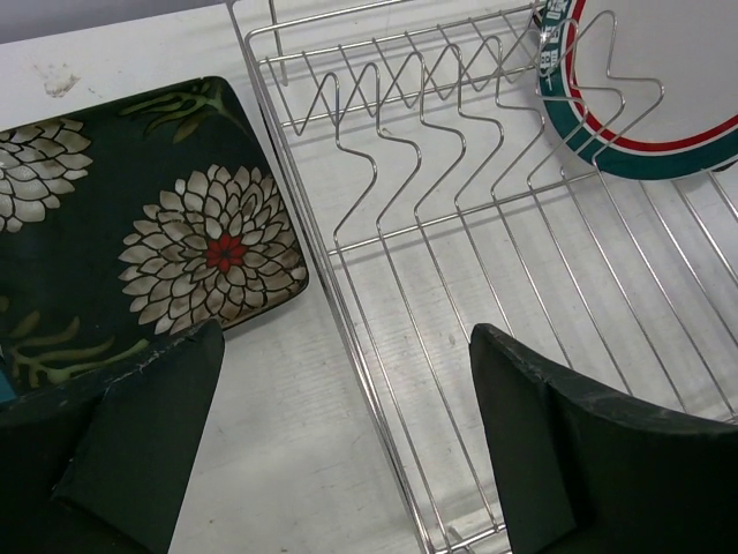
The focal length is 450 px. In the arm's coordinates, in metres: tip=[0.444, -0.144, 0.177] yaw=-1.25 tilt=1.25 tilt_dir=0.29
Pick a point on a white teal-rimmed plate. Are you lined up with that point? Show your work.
White teal-rimmed plate: at (677, 43)
Spot straight below the gripper: (328, 393)
Gap right in the picture ≈ 0.215 m
Gap up in the picture ≈ 0.212 m
Picture right, in the arm's axes = (cos(yaw), sin(yaw)) = (cos(-1.25), sin(-1.25)) = (0.315, -0.949)
Picture up, in the arm's axes = (-sin(yaw), cos(yaw)) = (0.949, 0.315)
Move = gap right · picture right + gap up · picture up = 0.215 · (0.315, -0.949) + 0.212 · (0.949, 0.315) = (0.269, -0.137) m
Goal = tip + move = (0.444, -0.144) + (0.269, -0.137) = (0.713, -0.281) m
Distance to move = √(0.269² + (-0.137)²) = 0.302 m
Lined up (within 0.02 m)? 0.302 ≥ 0.02, so no
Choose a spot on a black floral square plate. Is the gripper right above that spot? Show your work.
Black floral square plate: at (147, 227)
Spot straight below the gripper: (328, 393)
Gap right in the picture ≈ -0.134 m
Gap up in the picture ≈ 0.111 m
Picture right, in the arm's axes = (cos(yaw), sin(yaw)) = (cos(-1.25), sin(-1.25)) = (0.315, -0.949)
Picture up, in the arm's axes = (-sin(yaw), cos(yaw)) = (0.949, 0.315)
Move = gap right · picture right + gap up · picture up = -0.134 · (0.315, -0.949) + 0.111 · (0.949, 0.315) = (0.063, 0.162) m
Goal = tip + move = (0.444, -0.144) + (0.063, 0.162) = (0.507, 0.018) m
Distance to move = √(0.063² + 0.162²) = 0.174 m
Lined up (within 0.02 m)? 0.174 ≥ 0.02, so no
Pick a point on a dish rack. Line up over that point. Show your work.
Dish rack: at (450, 214)
Spot straight below the gripper: (328, 393)
Gap right in the picture ≈ 0.090 m
Gap up in the picture ≈ 0.139 m
Picture right, in the arm's axes = (cos(yaw), sin(yaw)) = (cos(-1.25), sin(-1.25)) = (0.315, -0.949)
Picture up, in the arm's axes = (-sin(yaw), cos(yaw)) = (0.949, 0.315)
Move = gap right · picture right + gap up · picture up = 0.090 · (0.315, -0.949) + 0.139 · (0.949, 0.315) = (0.160, -0.042) m
Goal = tip + move = (0.444, -0.144) + (0.160, -0.042) = (0.604, -0.186) m
Distance to move = √(0.160² + (-0.042)²) = 0.165 m
Lined up to begin with (within 0.02 m)? 0.165 ≥ 0.02, so no
